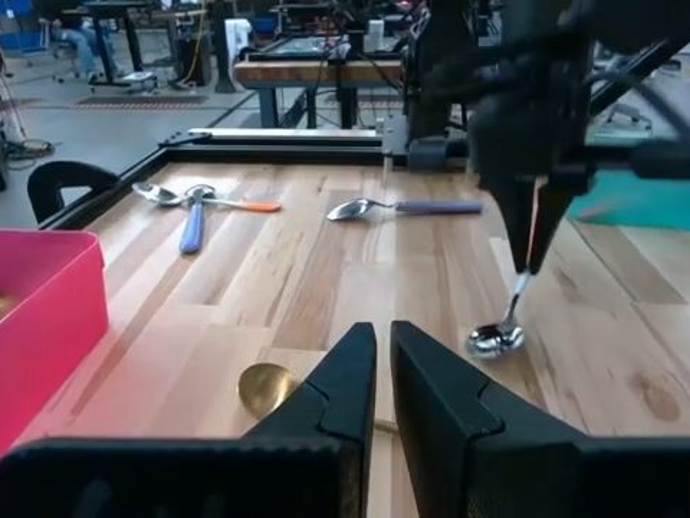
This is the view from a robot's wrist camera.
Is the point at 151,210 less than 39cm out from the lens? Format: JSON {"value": false}
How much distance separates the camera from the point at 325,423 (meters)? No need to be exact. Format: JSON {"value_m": 0.06}
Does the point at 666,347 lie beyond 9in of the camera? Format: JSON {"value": true}
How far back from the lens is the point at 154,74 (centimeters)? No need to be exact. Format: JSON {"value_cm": 499}
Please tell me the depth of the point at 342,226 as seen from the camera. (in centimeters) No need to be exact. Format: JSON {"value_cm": 46}
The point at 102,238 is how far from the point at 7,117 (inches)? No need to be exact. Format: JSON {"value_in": 167}
